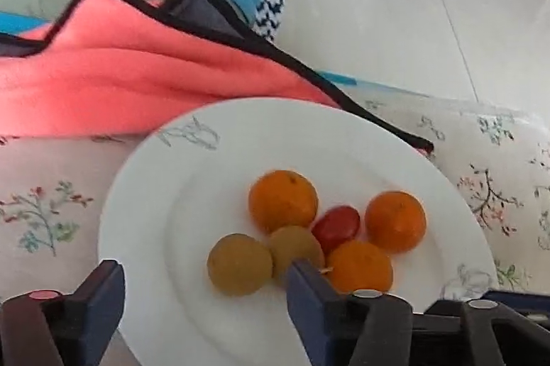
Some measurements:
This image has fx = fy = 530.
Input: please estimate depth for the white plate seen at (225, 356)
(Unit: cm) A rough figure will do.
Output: The white plate seen at (225, 356) sits about 21 cm away.
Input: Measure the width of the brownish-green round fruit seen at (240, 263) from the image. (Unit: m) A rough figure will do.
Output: About 0.03 m across.
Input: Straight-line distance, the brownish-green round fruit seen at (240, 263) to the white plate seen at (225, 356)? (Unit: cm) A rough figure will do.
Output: About 4 cm.
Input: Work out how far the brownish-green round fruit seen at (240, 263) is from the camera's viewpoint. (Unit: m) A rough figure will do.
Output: I'd estimate 0.22 m.
